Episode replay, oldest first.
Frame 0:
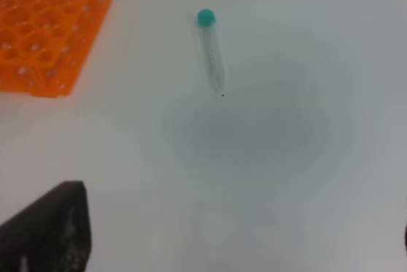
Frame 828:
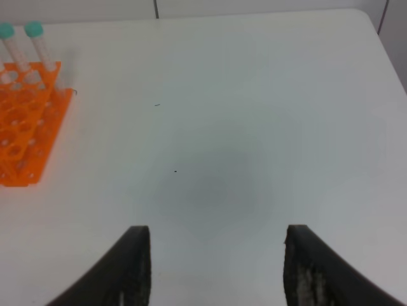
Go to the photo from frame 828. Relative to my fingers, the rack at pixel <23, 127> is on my left.
